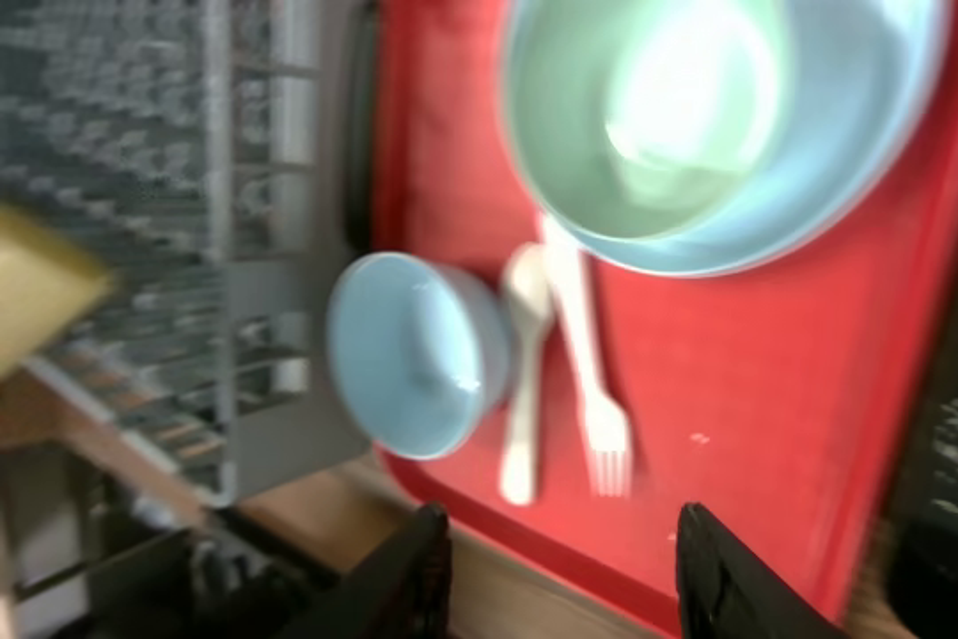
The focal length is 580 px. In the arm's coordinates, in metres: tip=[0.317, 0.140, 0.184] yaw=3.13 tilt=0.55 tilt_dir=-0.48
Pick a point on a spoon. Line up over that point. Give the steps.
Spoon: pixel (526, 286)
Where the gripper would land: (768, 327)
Error right in the image ≈ -0.130 m
Error up in the image ≈ 0.009 m
Image right, in the arm's axes = (cos(yaw), sin(yaw)) = (cos(3.13), sin(3.13)) = (-1.000, 0.012)
Image up, in the arm's axes = (-sin(yaw), cos(yaw)) = (-0.012, -1.000)
Move = error right × image right + error up × image up = -0.130 × (-1.000, 0.012) + 0.009 × (-0.012, -1.000) = (0.130, -0.011) m
Goal = tip + move = (0.317, 0.140) + (0.130, -0.011) = (0.447, 0.129) m
Length of the move = √(0.130² + (-0.011)²) = 0.130 m
Lined up already (within 0.02 m)? 0.130 ≥ 0.02, so no
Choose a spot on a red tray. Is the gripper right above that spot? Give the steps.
Red tray: pixel (763, 384)
Where the gripper would land: (768, 327)
Error right in the image ≈ -0.001 m
Error up in the image ≈ -0.027 m
Image right, in the arm's axes = (cos(yaw), sin(yaw)) = (cos(3.13), sin(3.13)) = (-1.000, 0.012)
Image up, in the arm's axes = (-sin(yaw), cos(yaw)) = (-0.012, -1.000)
Move = error right × image right + error up × image up = -0.001 × (-1.000, 0.012) + (-0.027) × (-0.012, -1.000) = (0.001, 0.027) m
Goal = tip + move = (0.317, 0.140) + (0.001, 0.027) = (0.318, 0.167) m
Length of the move = √(0.001² + 0.027²) = 0.027 m
Lined up (within 0.02 m)? 0.027 ≥ 0.02, so no
